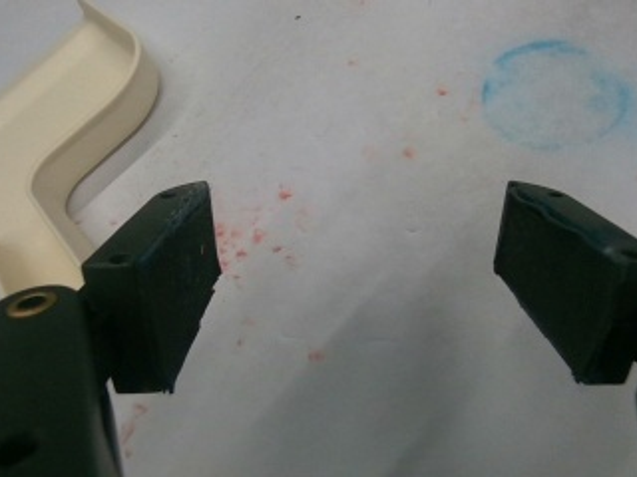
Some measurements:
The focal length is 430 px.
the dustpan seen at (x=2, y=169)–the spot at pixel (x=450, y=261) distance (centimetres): 20.6
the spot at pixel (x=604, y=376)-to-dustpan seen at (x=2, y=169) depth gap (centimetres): 12.9
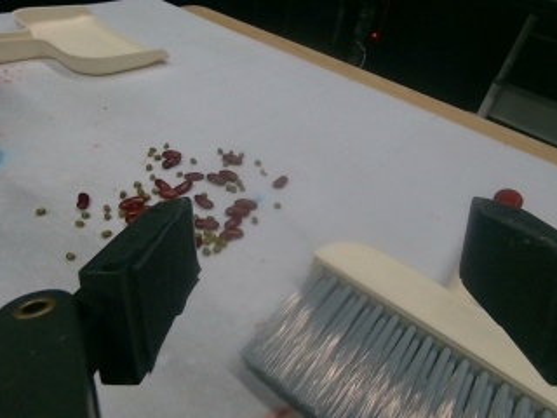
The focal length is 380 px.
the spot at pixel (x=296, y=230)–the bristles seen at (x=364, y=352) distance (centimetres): 9.7
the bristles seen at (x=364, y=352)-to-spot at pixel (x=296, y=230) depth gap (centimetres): 7.0
